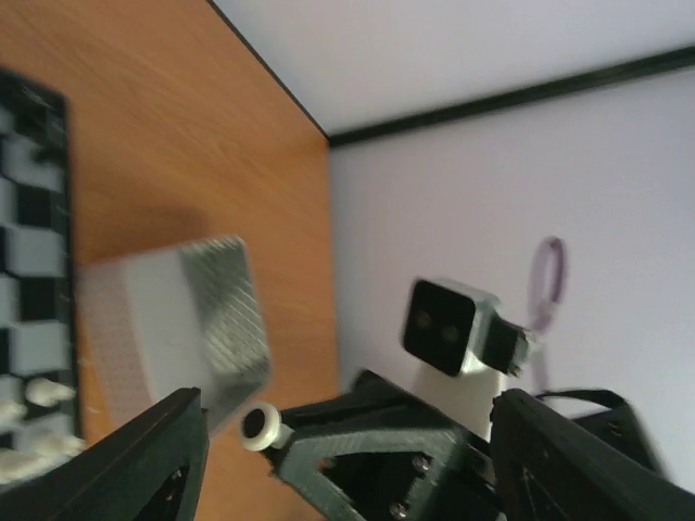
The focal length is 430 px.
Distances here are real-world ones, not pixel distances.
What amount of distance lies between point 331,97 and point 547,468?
0.84 m

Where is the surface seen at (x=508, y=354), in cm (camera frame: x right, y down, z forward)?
(7.8, 4.4, 19.9)

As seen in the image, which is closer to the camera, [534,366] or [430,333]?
[430,333]

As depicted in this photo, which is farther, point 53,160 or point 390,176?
point 390,176

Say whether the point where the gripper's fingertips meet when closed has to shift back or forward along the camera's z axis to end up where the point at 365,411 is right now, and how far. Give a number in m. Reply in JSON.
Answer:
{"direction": "forward", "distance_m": 0.096}

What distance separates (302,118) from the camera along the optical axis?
0.79 m

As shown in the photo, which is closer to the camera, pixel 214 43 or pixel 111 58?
pixel 111 58

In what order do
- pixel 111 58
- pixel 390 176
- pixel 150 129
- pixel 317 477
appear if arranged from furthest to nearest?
pixel 390 176, pixel 150 129, pixel 111 58, pixel 317 477

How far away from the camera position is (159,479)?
0.246ft

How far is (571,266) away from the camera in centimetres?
73.6

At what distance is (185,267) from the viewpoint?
0.44 meters

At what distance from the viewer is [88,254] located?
13.42 inches

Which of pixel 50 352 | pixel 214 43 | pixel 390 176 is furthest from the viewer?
pixel 390 176

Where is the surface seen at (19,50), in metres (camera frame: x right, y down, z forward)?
(-0.239, -0.156, 0.310)

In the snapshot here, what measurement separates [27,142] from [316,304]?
50.4 centimetres

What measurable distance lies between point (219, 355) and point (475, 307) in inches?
13.89

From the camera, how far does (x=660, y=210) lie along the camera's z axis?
69.8 cm

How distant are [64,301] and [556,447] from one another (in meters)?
0.33

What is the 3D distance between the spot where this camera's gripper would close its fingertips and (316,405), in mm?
91

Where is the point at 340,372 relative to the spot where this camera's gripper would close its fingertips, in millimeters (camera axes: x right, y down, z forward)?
(-8, 187, 755)

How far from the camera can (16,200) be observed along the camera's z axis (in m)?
0.28

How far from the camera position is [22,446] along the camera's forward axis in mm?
262

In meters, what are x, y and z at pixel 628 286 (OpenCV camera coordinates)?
(0.470, 0.040, 0.696)

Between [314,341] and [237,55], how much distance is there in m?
0.45

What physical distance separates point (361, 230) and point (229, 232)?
1.370ft

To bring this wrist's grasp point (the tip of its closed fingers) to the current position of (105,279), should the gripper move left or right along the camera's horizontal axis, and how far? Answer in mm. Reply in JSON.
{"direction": "left", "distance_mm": 182}

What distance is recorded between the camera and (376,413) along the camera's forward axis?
192 mm
